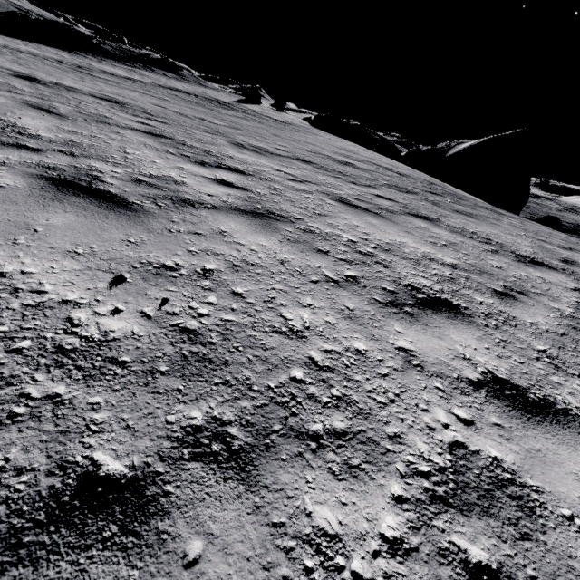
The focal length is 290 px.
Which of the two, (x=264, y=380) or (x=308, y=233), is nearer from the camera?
(x=264, y=380)

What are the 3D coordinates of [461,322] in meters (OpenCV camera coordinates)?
(1.52, 0.28, 2.56)

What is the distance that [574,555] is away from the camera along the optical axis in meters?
1.13

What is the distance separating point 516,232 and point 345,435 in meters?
8.72

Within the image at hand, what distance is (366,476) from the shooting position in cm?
118

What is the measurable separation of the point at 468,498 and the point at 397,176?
1263cm

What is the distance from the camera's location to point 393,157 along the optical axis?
29.9 meters

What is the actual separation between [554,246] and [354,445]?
8.87 metres

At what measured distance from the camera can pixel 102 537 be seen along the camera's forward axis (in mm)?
826

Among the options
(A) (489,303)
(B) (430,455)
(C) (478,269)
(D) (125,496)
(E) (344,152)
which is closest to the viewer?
(D) (125,496)

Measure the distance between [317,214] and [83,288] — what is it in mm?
3210

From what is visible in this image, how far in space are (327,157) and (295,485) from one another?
11.3m

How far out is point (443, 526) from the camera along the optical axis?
1.09 meters

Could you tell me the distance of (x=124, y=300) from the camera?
166cm

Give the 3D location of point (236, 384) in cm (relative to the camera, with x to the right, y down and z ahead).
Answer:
(-25, 45, 138)

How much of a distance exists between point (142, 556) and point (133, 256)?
5.64 ft

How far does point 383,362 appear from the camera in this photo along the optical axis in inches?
71.4

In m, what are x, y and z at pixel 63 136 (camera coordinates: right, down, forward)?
(-3.19, -2.17, 4.10)

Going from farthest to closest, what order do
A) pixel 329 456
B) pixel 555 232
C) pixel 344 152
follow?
pixel 344 152 → pixel 555 232 → pixel 329 456

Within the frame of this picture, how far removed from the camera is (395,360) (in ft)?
6.10

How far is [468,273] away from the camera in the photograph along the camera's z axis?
3789 millimetres

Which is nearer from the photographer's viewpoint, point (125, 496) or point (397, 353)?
point (125, 496)

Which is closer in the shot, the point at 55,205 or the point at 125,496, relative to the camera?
the point at 125,496
